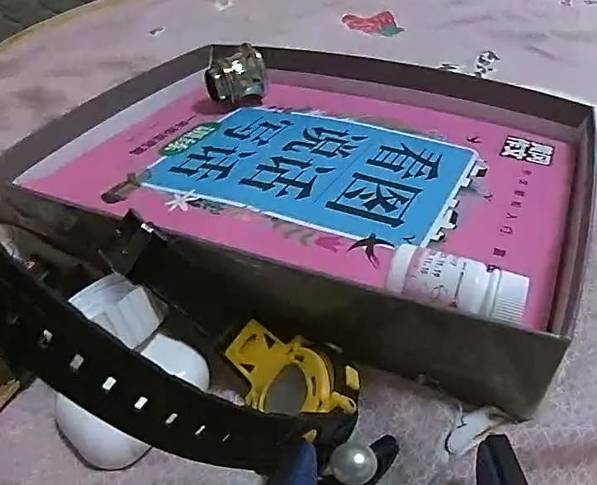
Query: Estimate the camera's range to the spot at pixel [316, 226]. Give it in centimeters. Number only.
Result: 23.0
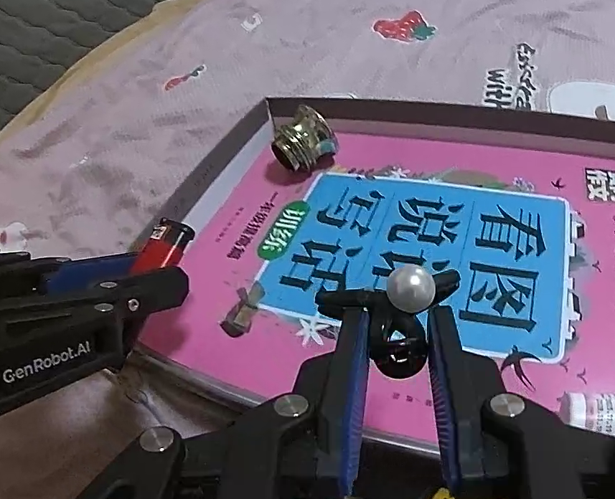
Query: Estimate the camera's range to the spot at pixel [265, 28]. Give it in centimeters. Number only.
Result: 51.8
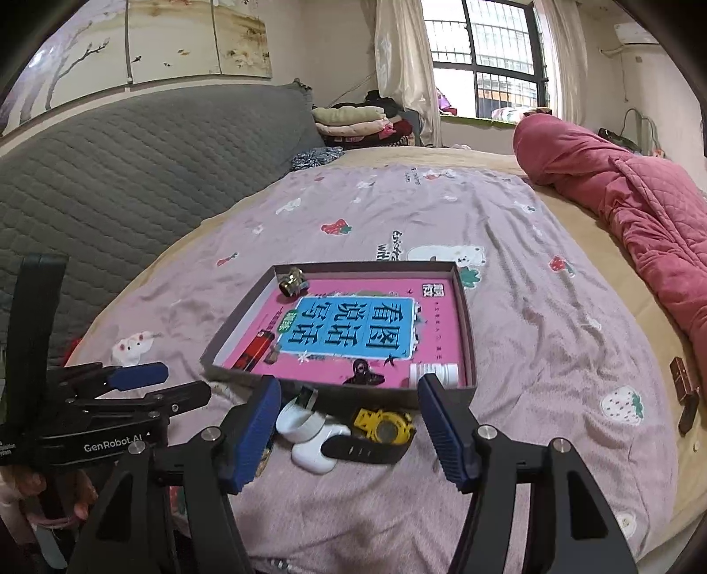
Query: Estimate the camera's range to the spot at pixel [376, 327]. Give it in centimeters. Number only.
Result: 33.6
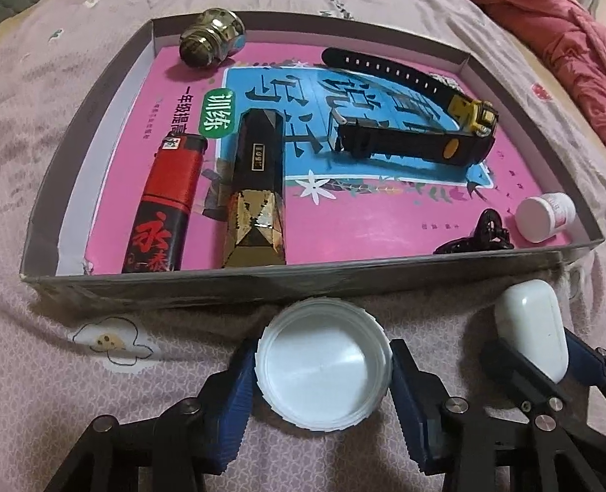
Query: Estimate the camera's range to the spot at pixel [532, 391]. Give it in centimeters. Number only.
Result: 9.0
